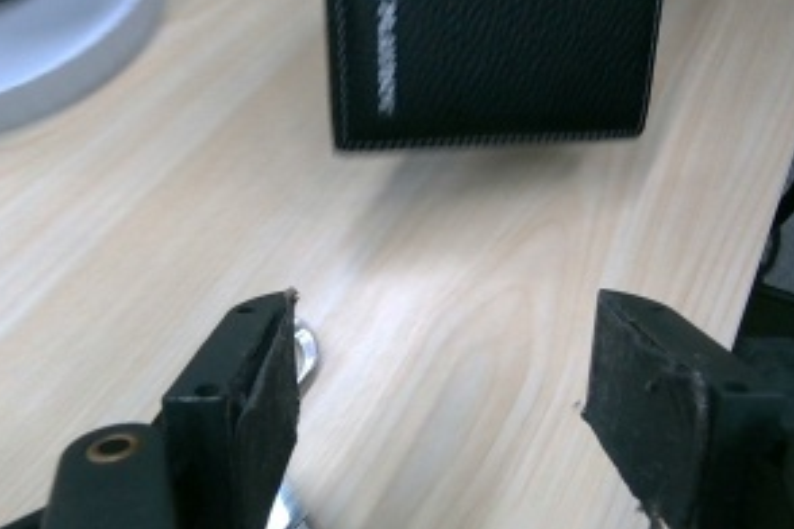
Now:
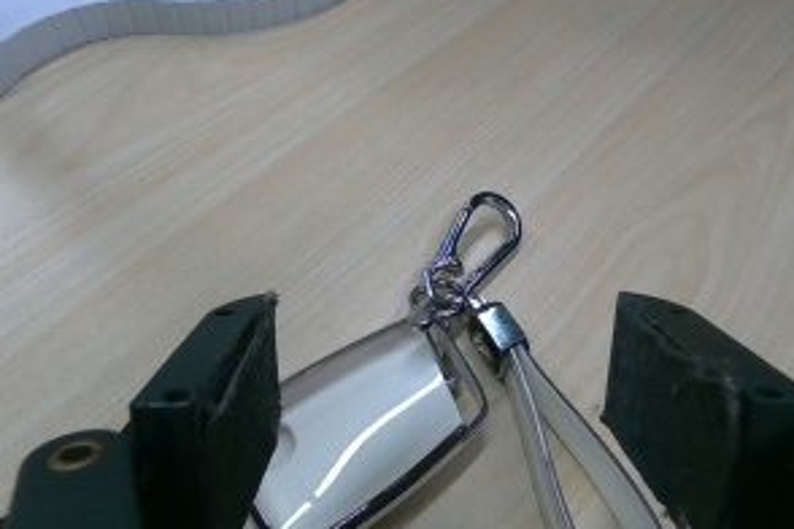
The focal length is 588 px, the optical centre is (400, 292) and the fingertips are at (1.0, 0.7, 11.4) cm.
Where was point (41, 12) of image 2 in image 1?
out of view
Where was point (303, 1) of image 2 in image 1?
[61, 88]
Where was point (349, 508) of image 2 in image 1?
out of view
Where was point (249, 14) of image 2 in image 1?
out of view
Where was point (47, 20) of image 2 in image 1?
out of view
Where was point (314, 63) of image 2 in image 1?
[78, 167]
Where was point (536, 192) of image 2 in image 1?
[334, 296]
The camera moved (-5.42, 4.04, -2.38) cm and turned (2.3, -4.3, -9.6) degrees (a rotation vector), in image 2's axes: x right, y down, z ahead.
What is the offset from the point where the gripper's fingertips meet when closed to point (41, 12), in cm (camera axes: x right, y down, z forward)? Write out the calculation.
Same point in image 1: out of view, so can't triangulate
Depth by eye ≈ 23.4 cm
Right of the camera ≈ -14.4 cm
Down from the camera ≈ -11.3 cm
From the fingertips = (right, down, depth) - fingertips = (-14.4, -11.3, 23.4) - (1.0, 0.7, 11.4) = (-15.4, -12.0, 12.0) cm
Would closing now pinch that exact spot? no
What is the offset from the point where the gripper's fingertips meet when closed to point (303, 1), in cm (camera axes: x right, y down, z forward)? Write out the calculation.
Same point in image 1: (61, 88)
Lens distortion: small
Without the rotation = (61, 88) rotated by (-2.3, 4.3, 9.6) degrees = (156, 74)
Parallax in x = 156 - 303 = -147 px
Pixels from centre = 156 - 400 = -244 px
Depth = (focal length × move right - pixels from centre × move ahead) / parallax = (588 × (-5.42) - (-244) × (-2.38)) / (-147) = (-3186.96 - 580.72) / (-147) = -3767.68 / (-147) = 25.6 cm
Right of the camera = (x - centre x) × depth / focal length = (303 - 400) × 25.6 / 588 = -4.2 cm
Down from the camera = (y - centre y) × depth / focal length = (1 - 292) × 25.6 / 588 = -12.7 cm
From the fingertips = (right, down, depth) - fingertips = (-4.2, -12.7, 25.6) - (1.0, 0.7, 11.4) = (-5.2, -13.4, 14.2) cm
Would closing now pinch that exact spot? no
